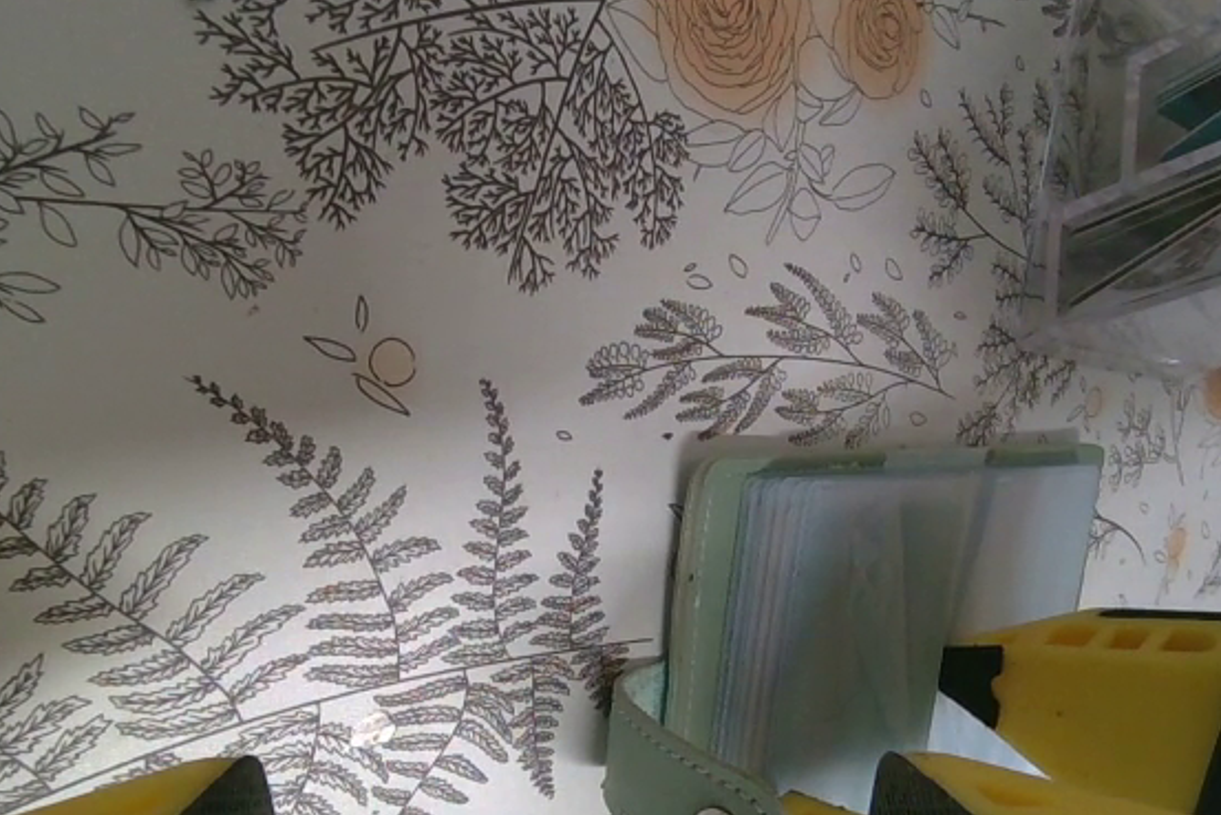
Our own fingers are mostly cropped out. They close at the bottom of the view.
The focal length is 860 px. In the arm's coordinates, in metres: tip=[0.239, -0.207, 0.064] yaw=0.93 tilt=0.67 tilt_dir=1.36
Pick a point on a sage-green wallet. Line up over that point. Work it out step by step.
Sage-green wallet: pixel (831, 568)
Spot straight below the gripper: (382, 653)
Offset right in the picture ≈ 0.096 m
Offset up in the picture ≈ -0.002 m
Picture right, in the arm's axes = (cos(yaw), sin(yaw)) = (cos(0.93), sin(0.93)) = (0.598, 0.802)
Picture up, in the arm's axes = (-sin(yaw), cos(yaw)) = (-0.802, 0.598)
Move = offset right × picture right + offset up × picture up = 0.096 × (0.598, 0.802) + (-0.002) × (-0.802, 0.598) = (0.059, 0.076) m
Target = tip + move = (0.239, -0.207) + (0.059, 0.076) = (0.298, -0.131) m
Length of the move = √(0.059² + 0.076²) = 0.096 m
Lined up to begin with (within 0.02 m)? 0.096 ≥ 0.02, so no
